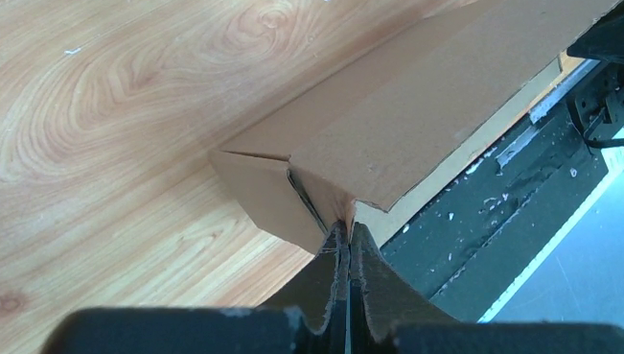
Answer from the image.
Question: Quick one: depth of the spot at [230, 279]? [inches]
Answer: 10 inches.

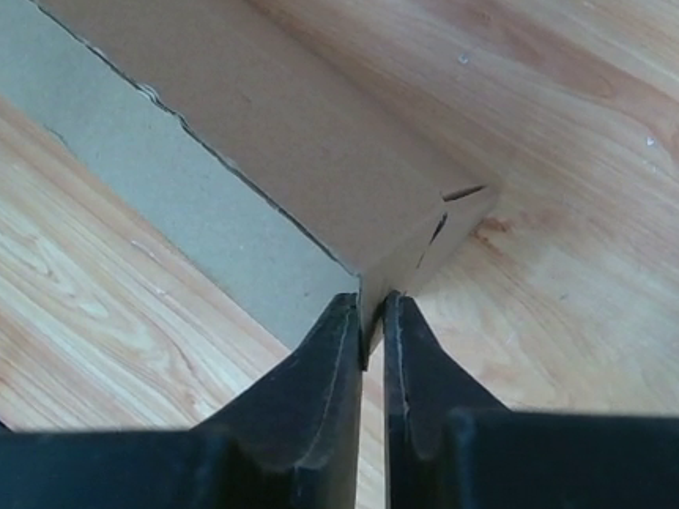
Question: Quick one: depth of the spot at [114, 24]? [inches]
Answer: 7 inches.

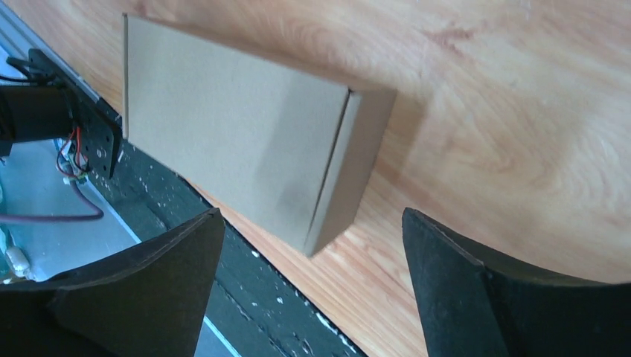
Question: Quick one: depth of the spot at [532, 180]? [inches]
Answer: 6 inches.

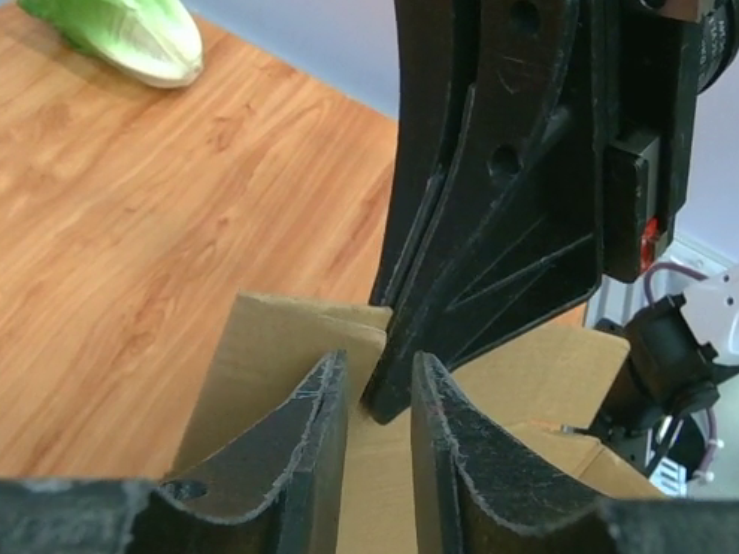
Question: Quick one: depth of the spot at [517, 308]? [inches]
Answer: 7 inches.

